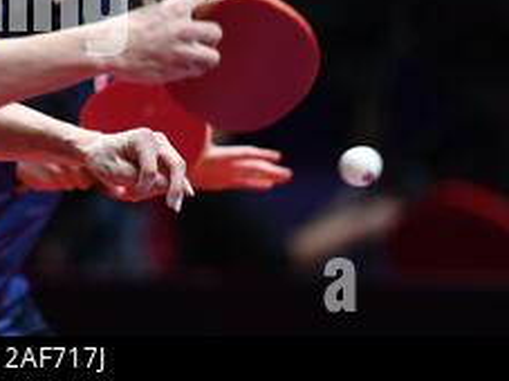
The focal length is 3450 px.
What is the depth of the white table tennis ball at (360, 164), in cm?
708.2
